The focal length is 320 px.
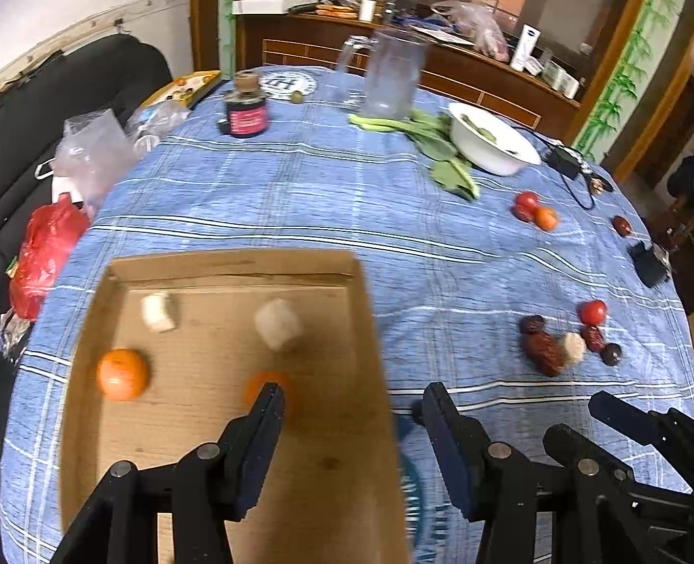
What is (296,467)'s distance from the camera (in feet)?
0.554

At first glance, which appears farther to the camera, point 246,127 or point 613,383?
point 246,127

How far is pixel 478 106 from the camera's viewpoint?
81.0 centimetres

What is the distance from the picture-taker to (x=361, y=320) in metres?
0.219

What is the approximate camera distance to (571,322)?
0.895 feet

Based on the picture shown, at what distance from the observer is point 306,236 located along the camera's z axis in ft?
0.925

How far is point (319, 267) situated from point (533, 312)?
0.692ft

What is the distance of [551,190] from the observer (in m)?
0.423

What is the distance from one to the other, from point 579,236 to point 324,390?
386 millimetres

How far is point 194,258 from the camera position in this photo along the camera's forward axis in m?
0.212

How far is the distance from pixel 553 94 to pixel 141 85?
54.07 inches

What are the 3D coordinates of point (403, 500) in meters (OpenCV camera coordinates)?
(0.030, 0.116, 0.137)

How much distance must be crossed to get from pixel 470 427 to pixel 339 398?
13.2 centimetres

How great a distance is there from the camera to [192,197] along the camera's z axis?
0.289 meters

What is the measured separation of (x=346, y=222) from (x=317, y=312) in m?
0.103

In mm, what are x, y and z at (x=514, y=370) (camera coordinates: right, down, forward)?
(142, 73, 232)

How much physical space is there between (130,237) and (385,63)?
1.231ft

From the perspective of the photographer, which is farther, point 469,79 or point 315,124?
point 469,79

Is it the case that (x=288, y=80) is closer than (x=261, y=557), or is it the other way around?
(x=261, y=557)

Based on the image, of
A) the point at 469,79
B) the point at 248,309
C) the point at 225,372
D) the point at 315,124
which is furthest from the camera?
the point at 469,79

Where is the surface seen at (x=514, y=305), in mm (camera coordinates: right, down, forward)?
(160, 20, 271)

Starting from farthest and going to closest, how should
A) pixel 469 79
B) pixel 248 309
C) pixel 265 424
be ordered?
1. pixel 469 79
2. pixel 248 309
3. pixel 265 424

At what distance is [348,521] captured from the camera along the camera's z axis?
0.499 ft
